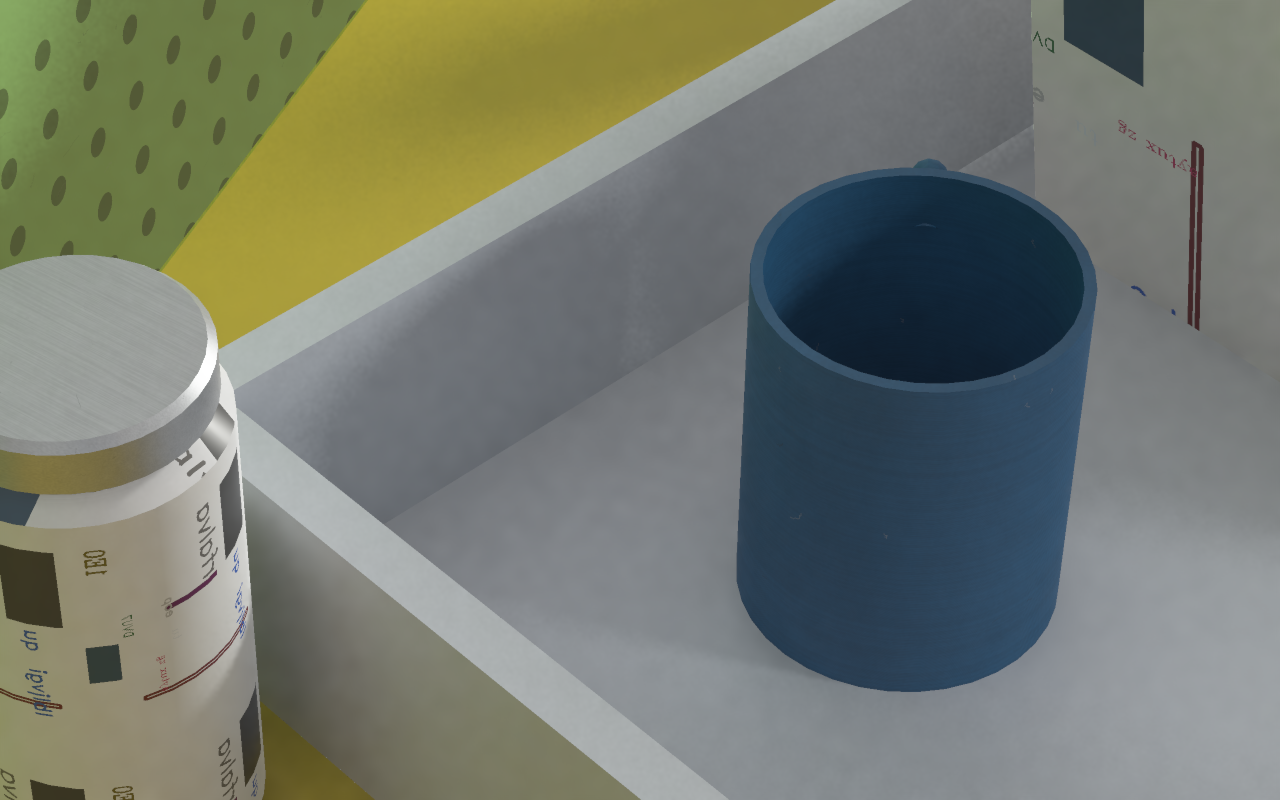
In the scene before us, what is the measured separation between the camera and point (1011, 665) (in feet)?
2.925

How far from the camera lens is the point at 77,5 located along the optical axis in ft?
3.907

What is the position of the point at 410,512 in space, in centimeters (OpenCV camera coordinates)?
(-5.8, 2.9, 92.8)

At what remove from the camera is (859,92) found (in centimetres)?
97.8

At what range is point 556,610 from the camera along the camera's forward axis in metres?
0.903

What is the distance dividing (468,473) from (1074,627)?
6.31 inches

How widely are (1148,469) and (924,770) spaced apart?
12.3cm

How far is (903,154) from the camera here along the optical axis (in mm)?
1009

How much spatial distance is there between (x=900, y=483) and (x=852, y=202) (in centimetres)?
7.8

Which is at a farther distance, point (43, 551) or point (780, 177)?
point (780, 177)

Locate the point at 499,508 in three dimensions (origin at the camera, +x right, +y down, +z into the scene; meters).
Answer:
(-0.036, 0.028, 0.930)

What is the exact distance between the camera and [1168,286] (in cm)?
98.3

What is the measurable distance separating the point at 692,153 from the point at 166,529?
0.227m

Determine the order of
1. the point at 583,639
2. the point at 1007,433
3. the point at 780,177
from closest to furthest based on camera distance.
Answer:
the point at 1007,433 < the point at 583,639 < the point at 780,177

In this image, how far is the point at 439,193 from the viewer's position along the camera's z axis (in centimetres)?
102.8

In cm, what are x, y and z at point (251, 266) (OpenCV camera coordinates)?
(-10.7, -3.7, 100.3)

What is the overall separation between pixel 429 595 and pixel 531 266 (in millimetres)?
133

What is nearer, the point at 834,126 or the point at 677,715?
the point at 677,715

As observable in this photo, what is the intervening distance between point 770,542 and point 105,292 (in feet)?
0.607

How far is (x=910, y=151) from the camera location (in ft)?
3.317

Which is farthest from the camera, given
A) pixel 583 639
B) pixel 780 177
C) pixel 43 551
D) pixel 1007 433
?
pixel 780 177

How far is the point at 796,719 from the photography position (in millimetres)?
877
